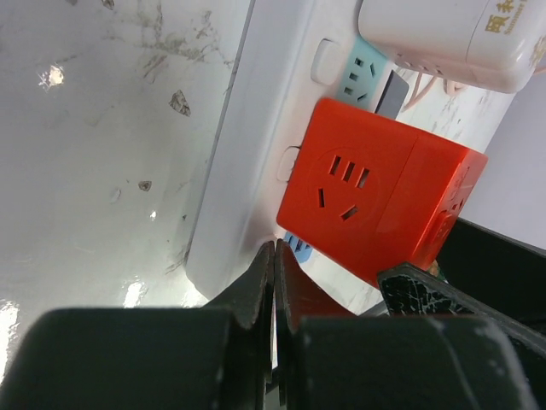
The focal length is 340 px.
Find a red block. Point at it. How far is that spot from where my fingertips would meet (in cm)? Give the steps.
Where the fingertips would meet: pixel (274, 248), depth ≈ 14.9 cm
Red block: pixel (380, 188), depth ≈ 12.0 cm
Ahead = object depth − fingertip depth = 12.0 − 14.9 = -2.9 cm
Right of the fingertips ≈ 3.8 cm
Down from the fingertips ≈ -2.5 cm
Distance = √(ahead² + right² + down²) = √((-2.9)² + 3.8² + (-2.5)²) = 5.4 cm
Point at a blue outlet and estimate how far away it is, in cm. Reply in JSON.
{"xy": [364, 68], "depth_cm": 14.9}
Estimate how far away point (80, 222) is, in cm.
11.6
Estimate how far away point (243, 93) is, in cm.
13.2
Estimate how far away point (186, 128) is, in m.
0.131
